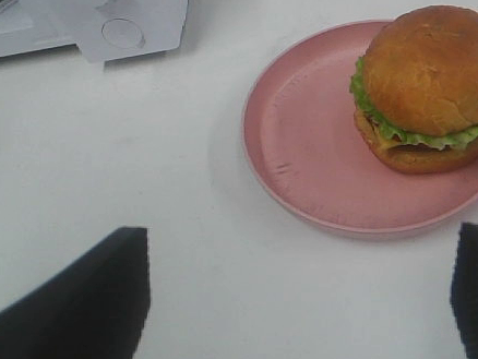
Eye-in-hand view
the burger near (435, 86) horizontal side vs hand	right
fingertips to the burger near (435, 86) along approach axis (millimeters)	232
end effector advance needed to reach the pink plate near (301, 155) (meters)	0.292
